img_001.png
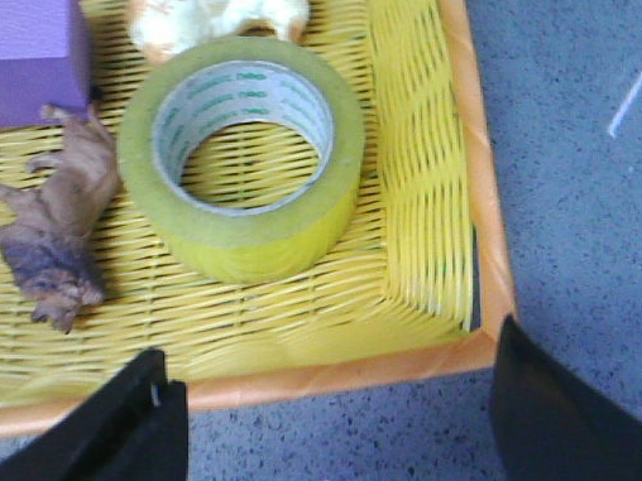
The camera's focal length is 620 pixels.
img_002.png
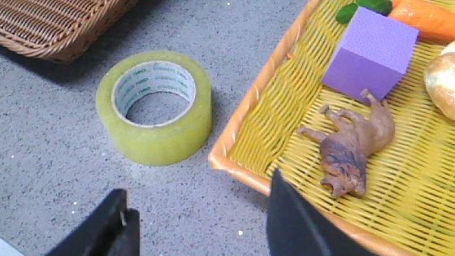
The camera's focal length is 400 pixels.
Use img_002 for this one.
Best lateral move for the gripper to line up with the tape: left.
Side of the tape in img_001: left.
